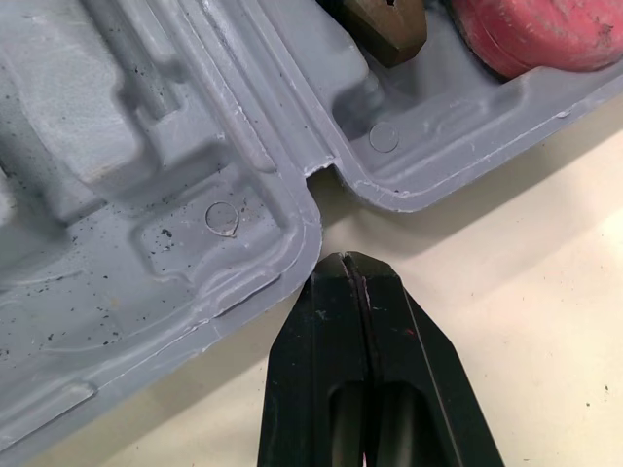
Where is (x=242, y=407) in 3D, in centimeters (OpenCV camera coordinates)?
(-1.8, 4.4, 9.8)

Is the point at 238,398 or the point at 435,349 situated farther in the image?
the point at 238,398

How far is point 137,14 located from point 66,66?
0.019 meters

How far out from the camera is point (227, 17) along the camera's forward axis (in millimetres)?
83

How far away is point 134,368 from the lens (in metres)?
0.077

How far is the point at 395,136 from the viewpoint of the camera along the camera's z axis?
3.82 inches

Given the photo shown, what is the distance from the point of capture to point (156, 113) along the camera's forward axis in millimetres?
85

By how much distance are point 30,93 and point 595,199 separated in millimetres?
147

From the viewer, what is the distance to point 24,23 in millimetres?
80

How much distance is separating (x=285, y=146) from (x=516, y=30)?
0.062 m

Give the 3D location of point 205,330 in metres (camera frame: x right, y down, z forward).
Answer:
(-0.022, 0.020, 0.079)

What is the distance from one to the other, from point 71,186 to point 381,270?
0.236ft

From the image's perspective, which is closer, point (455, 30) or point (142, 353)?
point (142, 353)

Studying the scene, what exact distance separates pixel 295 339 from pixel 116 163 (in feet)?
0.176

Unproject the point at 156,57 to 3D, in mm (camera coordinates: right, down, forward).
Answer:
(-34, -39, 83)

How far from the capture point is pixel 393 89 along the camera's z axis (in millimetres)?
97

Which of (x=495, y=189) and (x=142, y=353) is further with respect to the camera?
(x=495, y=189)

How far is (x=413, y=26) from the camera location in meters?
0.088

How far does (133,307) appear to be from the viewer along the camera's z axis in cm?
8.8

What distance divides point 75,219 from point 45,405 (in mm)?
39

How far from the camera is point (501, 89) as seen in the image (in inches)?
3.85
